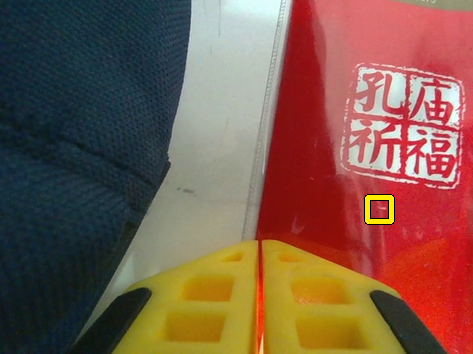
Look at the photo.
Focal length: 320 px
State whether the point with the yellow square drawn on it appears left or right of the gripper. right
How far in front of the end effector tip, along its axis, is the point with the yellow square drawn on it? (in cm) roughly 1.4 cm
